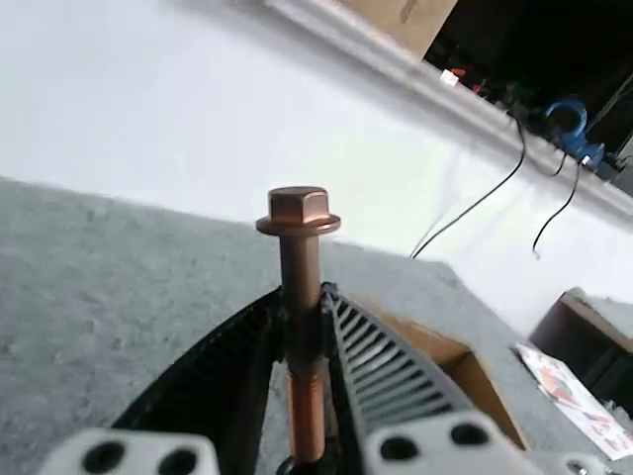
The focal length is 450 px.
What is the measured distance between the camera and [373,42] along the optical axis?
0.507 metres

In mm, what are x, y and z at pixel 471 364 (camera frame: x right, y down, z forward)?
(153, 124, 445)

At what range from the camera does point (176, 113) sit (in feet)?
1.459

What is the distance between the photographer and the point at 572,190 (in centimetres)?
86.0

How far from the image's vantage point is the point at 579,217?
91.5 centimetres

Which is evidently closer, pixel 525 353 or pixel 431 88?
pixel 431 88

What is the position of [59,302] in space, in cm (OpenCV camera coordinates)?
(-17.4, 4.3, 30.3)

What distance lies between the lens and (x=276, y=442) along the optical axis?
28.8cm

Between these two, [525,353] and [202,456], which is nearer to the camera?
[202,456]

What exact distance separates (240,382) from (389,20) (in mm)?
553

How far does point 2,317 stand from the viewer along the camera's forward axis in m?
0.270

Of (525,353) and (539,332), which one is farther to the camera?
(539,332)

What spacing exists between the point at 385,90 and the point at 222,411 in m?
0.534

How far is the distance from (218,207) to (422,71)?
30.4 cm

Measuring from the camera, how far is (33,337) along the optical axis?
0.267 metres

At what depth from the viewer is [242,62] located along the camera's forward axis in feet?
1.490

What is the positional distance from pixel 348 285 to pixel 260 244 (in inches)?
4.76

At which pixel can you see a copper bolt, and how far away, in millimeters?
(299, 287), 117 millimeters
